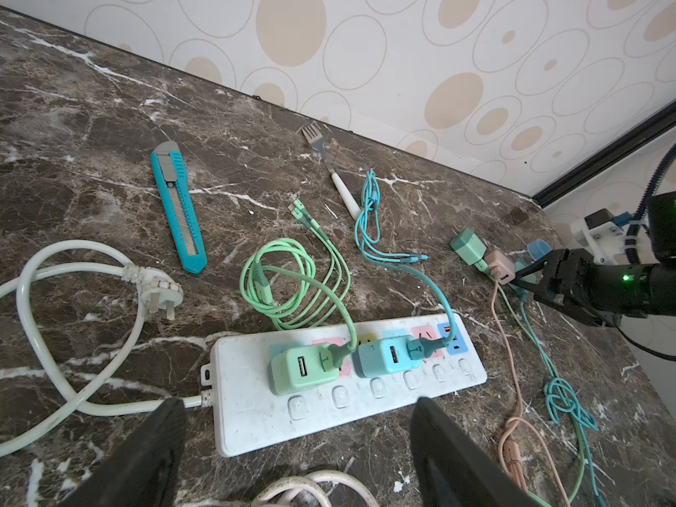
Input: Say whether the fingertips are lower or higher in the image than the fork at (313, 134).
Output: lower
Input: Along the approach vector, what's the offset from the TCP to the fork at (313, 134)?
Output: approx. 42 cm
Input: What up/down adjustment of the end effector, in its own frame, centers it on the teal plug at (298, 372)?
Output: down 7 cm
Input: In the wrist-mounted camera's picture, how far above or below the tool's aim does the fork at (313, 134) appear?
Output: up 4 cm
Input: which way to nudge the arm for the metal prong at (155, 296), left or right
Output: left
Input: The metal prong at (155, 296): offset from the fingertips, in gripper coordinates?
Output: left 11 cm, down 4 cm and forward 13 cm
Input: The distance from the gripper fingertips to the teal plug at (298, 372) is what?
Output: approx. 11 cm
